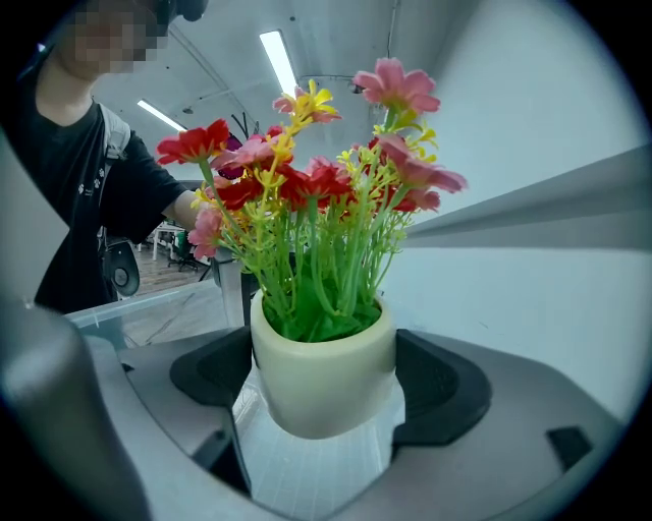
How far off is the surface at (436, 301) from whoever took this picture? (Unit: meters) 0.864 meters
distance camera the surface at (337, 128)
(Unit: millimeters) 2379 millimeters
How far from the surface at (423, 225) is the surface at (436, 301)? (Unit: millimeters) 612 millimeters
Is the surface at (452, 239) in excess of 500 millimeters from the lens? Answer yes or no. yes
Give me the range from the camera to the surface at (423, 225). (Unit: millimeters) 1112 millimeters
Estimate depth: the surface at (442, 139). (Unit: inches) 30.9 inches
